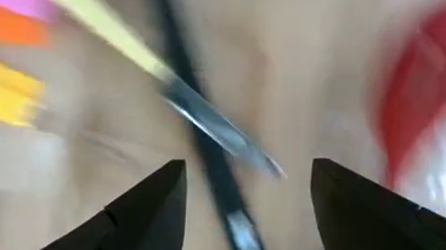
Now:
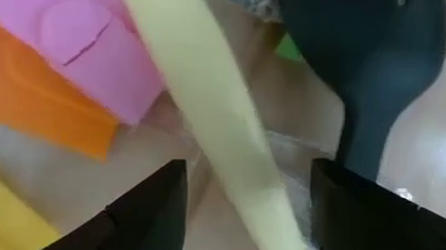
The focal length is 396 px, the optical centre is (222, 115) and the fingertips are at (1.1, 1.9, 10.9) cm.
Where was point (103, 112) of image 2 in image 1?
[35, 21]
